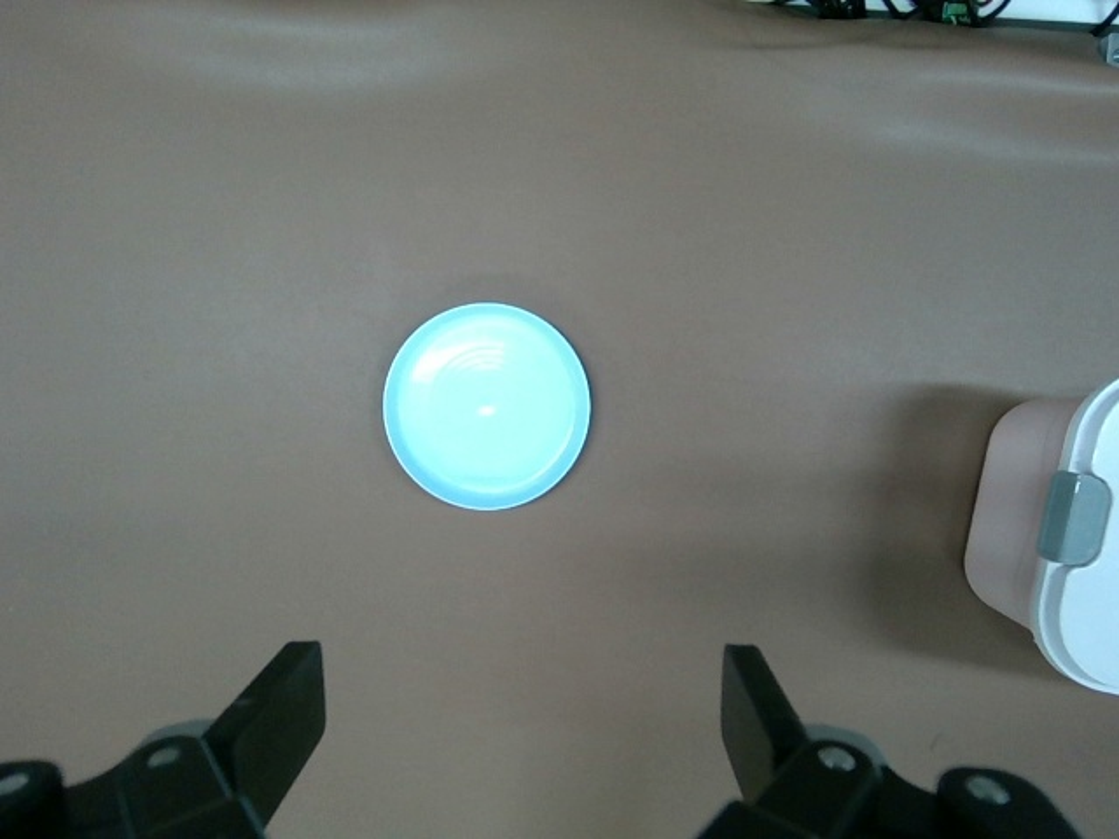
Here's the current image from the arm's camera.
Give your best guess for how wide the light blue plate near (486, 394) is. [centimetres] roughly 18.7cm
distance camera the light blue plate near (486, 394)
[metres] roughly 0.623m
